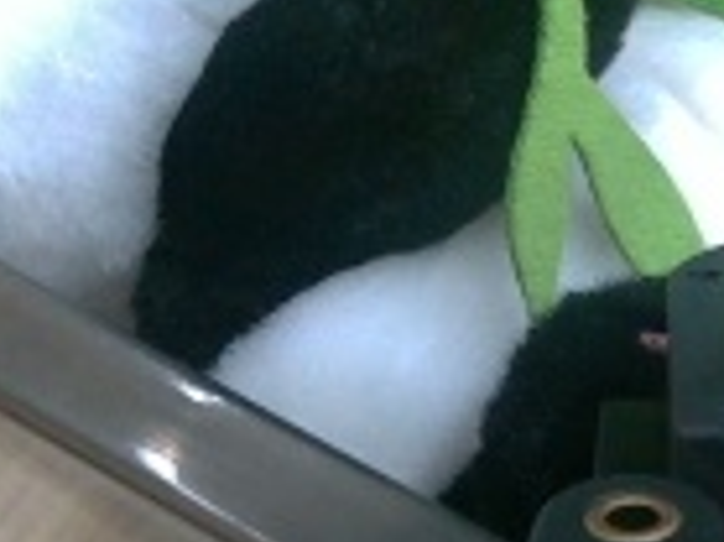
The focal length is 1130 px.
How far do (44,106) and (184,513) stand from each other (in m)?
0.060

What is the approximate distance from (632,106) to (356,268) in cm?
3.8

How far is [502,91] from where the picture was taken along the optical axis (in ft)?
0.391

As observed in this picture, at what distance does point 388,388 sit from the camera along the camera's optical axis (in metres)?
0.125

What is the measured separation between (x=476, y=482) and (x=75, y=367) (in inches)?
1.51

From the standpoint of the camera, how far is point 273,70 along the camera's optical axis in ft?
0.416

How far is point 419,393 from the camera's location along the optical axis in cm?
12.4

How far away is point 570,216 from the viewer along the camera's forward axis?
119 millimetres

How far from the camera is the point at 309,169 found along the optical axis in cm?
12.5

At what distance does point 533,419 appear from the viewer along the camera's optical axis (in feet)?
0.350

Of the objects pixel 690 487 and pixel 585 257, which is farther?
pixel 585 257

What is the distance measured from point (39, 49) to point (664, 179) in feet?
0.235

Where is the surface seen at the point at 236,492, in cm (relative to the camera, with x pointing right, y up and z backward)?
(-0.9, -1.8, -9.6)

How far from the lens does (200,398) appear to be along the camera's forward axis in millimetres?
99

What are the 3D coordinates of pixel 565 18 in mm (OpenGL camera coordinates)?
(21, 27, -118)

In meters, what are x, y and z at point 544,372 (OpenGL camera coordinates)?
(0.017, -0.010, -0.107)

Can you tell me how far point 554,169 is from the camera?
11.8cm

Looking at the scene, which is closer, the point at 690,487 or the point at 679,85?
the point at 690,487

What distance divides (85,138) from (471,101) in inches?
1.83

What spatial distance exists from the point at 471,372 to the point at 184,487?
37mm
